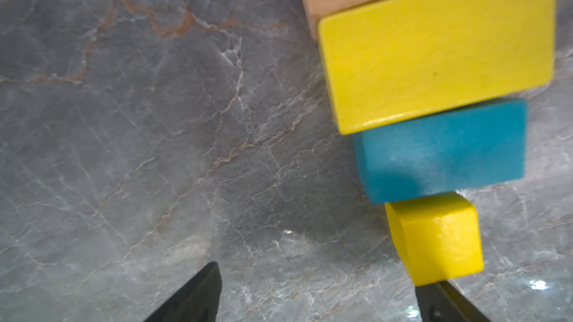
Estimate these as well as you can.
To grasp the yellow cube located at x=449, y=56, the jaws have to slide right.
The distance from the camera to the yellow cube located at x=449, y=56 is 5.7 cm.
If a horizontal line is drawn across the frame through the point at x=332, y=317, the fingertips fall above it.
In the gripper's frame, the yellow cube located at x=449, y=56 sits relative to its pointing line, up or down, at 8.3 cm up.
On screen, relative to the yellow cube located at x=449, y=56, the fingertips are lower.
